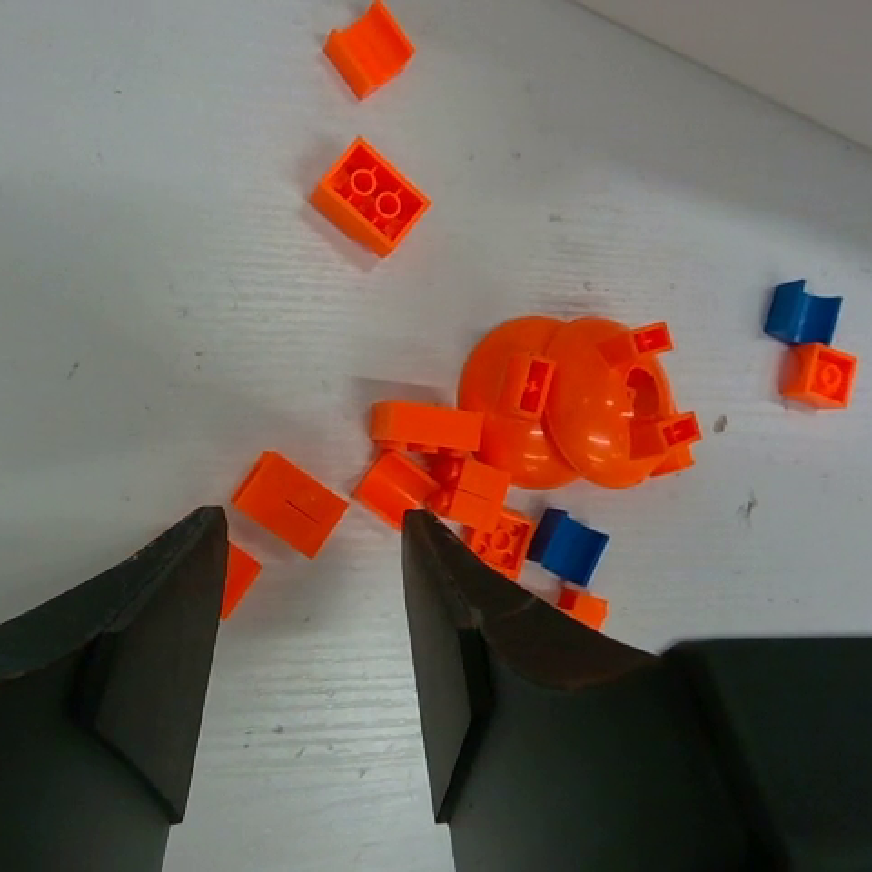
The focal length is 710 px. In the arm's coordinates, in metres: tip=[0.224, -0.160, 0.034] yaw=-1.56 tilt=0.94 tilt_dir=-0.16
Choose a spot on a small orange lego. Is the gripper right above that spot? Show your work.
Small orange lego: pixel (280, 498)
Where the gripper would land: (309, 518)
Gap right in the image ≈ -0.007 m
Gap up in the image ≈ 0.005 m
Image right, in the arm's axes = (cos(yaw), sin(yaw)) = (cos(-1.56), sin(-1.56)) = (0.011, -1.000)
Image up, in the arm's axes = (-sin(yaw), cos(yaw)) = (1.000, 0.011)
Move = gap right × image right + gap up × image up = -0.007 × (0.011, -1.000) + 0.005 × (1.000, 0.011) = (0.005, 0.007) m
Goal = tip + move = (0.224, -0.160) + (0.005, 0.007) = (0.229, -0.153) m
Length of the move = √(0.005² + 0.007²) = 0.009 m
Lined up (within 0.02 m)? 0.009 < 0.02, so yes
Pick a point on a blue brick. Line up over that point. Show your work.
Blue brick: pixel (802, 318)
Where the gripper would land: (309, 518)
Gap right in the image ≈ 0.150 m
Gap up in the image ≈ 0.056 m
Image right, in the arm's axes = (cos(yaw), sin(yaw)) = (cos(-1.56), sin(-1.56)) = (0.011, -1.000)
Image up, in the arm's axes = (-sin(yaw), cos(yaw)) = (1.000, 0.011)
Move = gap right × image right + gap up × image up = 0.150 × (0.011, -1.000) + 0.056 × (1.000, 0.011) = (0.058, -0.149) m
Goal = tip + move = (0.224, -0.160) + (0.058, -0.149) = (0.282, -0.309) m
Length of the move = √(0.058² + (-0.149)²) = 0.160 m
Lined up to begin with (within 0.02 m)? 0.160 ≥ 0.02, so no
